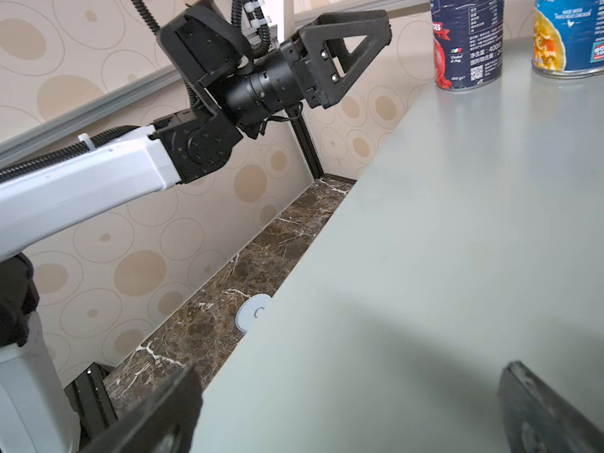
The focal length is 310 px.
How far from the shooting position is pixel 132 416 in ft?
0.266

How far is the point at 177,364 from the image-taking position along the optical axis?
0.686 m

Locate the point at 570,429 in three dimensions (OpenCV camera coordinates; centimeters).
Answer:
(5.7, 4.1, 5.9)

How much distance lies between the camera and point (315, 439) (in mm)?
135

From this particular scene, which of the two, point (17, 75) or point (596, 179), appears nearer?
point (596, 179)

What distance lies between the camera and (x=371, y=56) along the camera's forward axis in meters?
0.273

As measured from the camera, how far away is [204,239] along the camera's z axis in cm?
87.7

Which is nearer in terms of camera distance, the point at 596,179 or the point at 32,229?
the point at 596,179

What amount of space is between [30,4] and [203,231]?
0.504 meters

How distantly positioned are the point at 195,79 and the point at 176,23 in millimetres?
45

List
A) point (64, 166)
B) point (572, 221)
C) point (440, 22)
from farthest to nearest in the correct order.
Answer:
point (64, 166) → point (440, 22) → point (572, 221)

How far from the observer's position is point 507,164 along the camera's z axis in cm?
20.0

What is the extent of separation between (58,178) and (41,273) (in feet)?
1.599

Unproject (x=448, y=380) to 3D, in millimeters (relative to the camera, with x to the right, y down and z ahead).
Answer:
(63, 61, 126)

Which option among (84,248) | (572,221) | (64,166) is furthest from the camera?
(84,248)

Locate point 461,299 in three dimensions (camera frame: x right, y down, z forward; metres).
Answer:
(0.082, 0.035, 0.148)

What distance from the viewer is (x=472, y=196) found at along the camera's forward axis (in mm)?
192

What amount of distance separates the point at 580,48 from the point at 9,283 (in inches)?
22.21

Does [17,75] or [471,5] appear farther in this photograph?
[17,75]

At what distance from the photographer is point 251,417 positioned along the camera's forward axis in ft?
0.506

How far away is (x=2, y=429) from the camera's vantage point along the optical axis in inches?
15.07

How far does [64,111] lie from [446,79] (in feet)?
2.234

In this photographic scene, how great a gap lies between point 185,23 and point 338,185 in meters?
0.668
